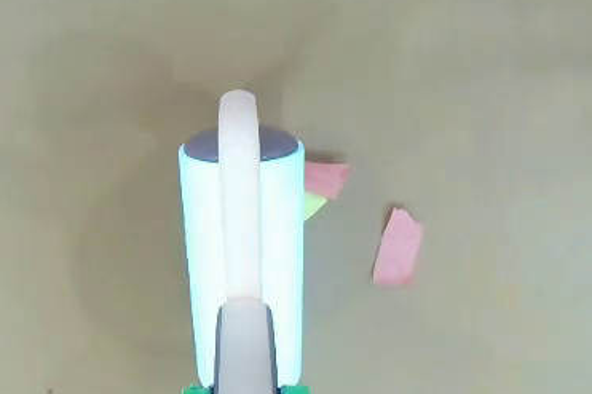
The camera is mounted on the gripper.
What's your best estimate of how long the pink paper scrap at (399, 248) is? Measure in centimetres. 3.6 cm
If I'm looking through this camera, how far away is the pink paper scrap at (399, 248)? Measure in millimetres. 264 mm
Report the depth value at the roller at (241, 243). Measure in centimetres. 16.4 cm
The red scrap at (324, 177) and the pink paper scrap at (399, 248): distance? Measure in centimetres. 5.2 cm
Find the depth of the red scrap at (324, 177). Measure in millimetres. 245 mm
